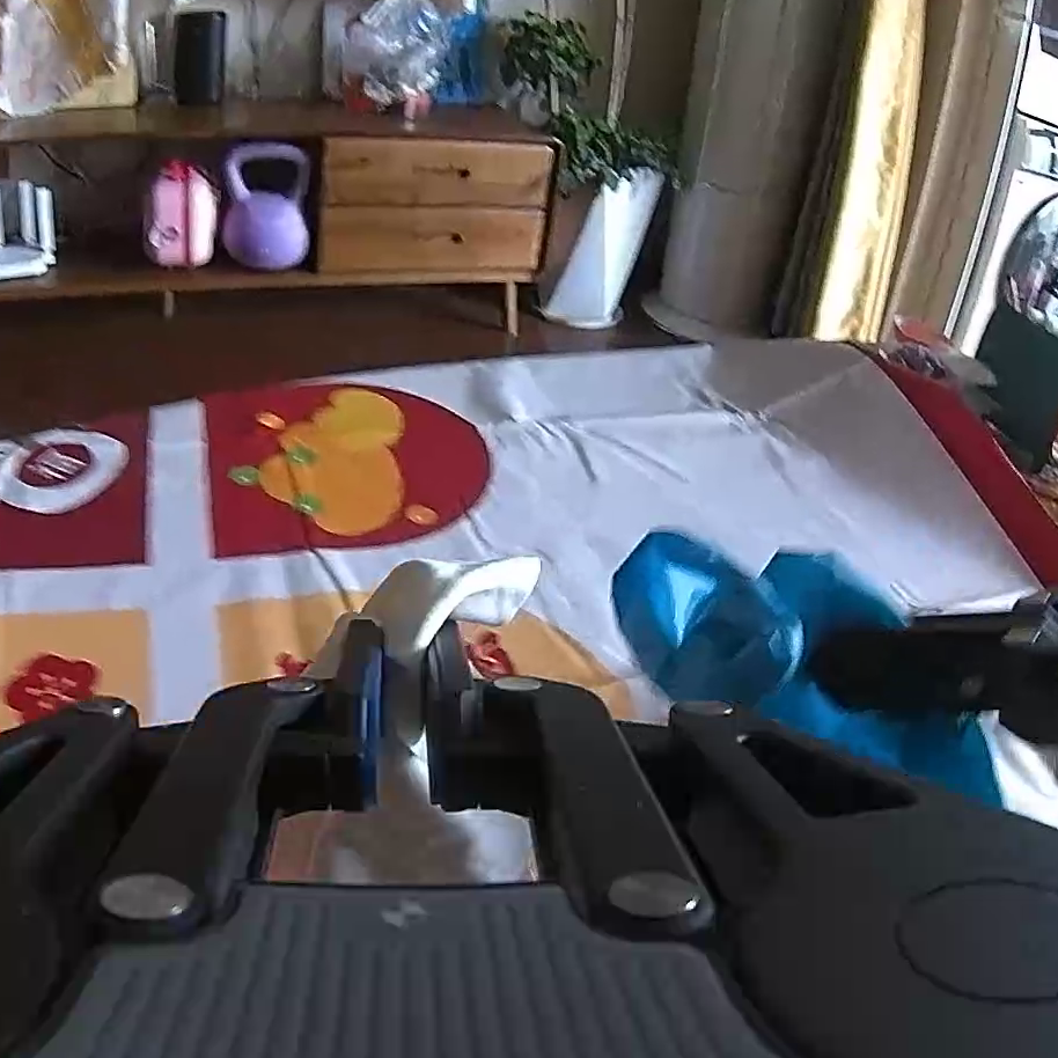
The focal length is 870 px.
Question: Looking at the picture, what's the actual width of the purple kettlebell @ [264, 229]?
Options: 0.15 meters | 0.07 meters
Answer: 0.15 meters

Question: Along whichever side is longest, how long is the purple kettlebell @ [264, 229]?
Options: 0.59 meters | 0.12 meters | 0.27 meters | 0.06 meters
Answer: 0.27 meters

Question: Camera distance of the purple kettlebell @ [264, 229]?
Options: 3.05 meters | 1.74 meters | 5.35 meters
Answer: 1.74 meters

